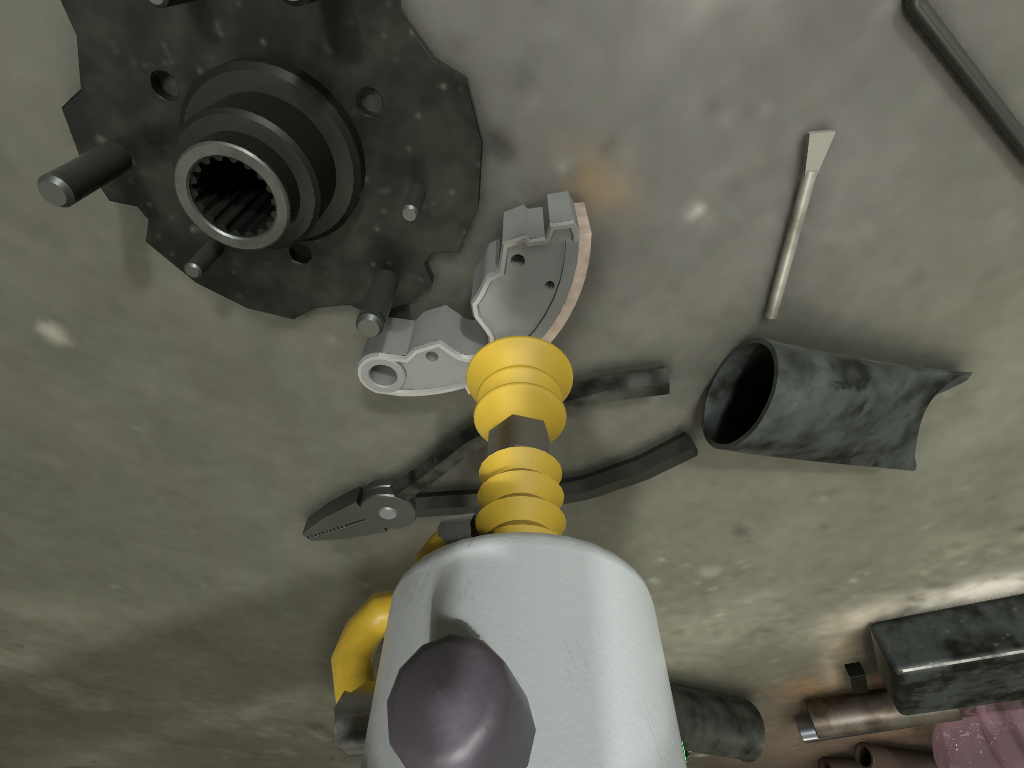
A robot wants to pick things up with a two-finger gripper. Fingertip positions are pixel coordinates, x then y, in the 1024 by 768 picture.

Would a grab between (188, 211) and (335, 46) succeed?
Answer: Yes

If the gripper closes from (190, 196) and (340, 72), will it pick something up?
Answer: Yes

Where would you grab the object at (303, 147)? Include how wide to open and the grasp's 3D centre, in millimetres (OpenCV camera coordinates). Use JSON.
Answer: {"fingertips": [[220, 246], [334, 31]], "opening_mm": 63, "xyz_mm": [-57, -54, 125]}

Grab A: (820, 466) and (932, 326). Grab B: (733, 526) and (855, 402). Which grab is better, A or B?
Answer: A

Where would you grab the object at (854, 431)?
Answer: [[787, 465], [945, 313]]

